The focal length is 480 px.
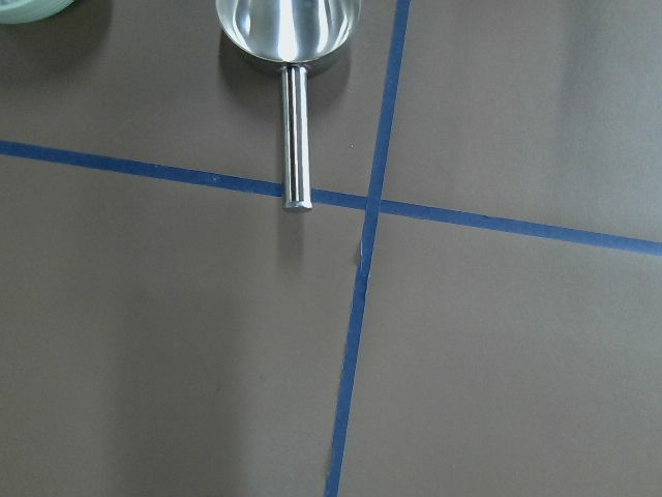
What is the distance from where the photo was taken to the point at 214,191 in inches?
13.93

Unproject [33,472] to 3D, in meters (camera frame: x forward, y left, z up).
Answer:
(0.340, 0.213, -0.161)

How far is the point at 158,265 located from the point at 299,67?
0.172m

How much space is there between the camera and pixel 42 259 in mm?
343

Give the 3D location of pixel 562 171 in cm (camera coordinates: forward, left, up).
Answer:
(37.6, -18.1, 5.9)

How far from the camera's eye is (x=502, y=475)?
368 mm

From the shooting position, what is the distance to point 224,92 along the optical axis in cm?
35.5

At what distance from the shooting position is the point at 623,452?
376 millimetres

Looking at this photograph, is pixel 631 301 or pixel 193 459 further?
pixel 631 301

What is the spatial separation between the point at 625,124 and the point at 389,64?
7.69 inches

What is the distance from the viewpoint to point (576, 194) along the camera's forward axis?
0.376 meters

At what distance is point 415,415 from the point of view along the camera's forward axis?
36.3cm

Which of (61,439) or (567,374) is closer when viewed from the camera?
(61,439)

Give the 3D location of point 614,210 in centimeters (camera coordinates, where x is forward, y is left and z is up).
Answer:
(37.9, -22.4, 2.9)

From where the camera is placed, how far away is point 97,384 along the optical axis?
0.344 meters

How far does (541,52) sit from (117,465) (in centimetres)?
44.7

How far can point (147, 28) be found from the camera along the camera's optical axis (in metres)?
0.352

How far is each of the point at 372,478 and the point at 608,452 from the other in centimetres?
18.8

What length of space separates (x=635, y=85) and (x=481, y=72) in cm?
12.8

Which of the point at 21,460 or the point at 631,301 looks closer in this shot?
the point at 21,460

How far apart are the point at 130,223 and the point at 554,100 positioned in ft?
1.108
